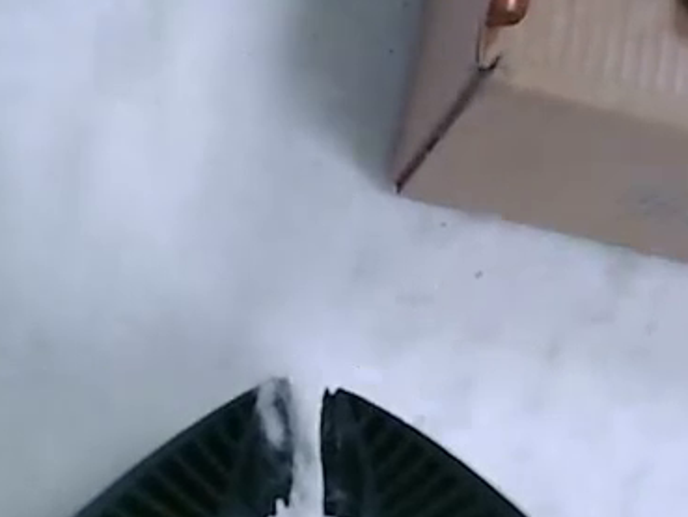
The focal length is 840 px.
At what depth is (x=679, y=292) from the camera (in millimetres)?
158

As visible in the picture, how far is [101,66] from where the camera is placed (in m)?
0.156

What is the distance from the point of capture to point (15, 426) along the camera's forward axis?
138 mm

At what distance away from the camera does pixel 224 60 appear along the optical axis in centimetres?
15.9

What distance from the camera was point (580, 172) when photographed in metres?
0.131

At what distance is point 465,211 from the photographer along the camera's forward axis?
0.514 ft

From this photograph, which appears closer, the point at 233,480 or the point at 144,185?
the point at 233,480

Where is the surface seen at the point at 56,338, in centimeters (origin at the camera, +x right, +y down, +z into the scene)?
(-4.8, 1.3, 14.2)

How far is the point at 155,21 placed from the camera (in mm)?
159

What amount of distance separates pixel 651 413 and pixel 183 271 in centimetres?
8.8

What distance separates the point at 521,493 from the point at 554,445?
0.011m

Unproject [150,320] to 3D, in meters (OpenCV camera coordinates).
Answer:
(-0.033, 0.011, 0.144)

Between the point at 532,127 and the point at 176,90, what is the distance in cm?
6.9

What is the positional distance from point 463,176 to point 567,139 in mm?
24

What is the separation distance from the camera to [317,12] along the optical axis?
0.535ft

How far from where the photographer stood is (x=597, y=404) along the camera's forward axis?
0.493 feet

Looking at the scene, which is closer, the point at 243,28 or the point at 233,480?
the point at 233,480

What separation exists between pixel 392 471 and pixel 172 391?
0.156 feet

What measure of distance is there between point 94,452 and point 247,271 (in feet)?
0.129

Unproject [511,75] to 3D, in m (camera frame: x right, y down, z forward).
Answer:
(0.021, -0.023, 0.108)

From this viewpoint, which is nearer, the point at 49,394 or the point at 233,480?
the point at 233,480
